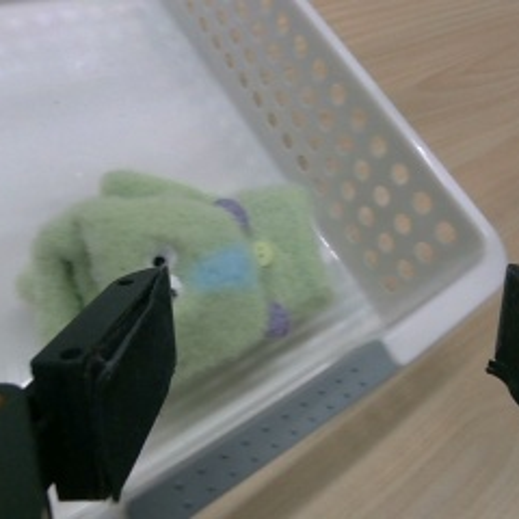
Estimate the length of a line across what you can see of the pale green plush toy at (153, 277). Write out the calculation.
Actual span ≈ 11.2 cm
Edges: (30, 266), (330, 294)
Span in pixels = √((330 - 30)² + (294 - 266)²) = 301 px
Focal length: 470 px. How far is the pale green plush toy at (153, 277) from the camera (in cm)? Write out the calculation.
Depth = focal length × actual span / span in pixels = 470 × 11.2 / 301 = 17.5 cm
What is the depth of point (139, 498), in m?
0.10
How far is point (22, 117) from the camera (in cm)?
23.2
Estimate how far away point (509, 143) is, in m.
0.33
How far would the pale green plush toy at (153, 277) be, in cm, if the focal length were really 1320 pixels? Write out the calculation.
Depth = focal length × actual span / span in pixels = 1320 × 11.2 / 301 = 49.1 cm
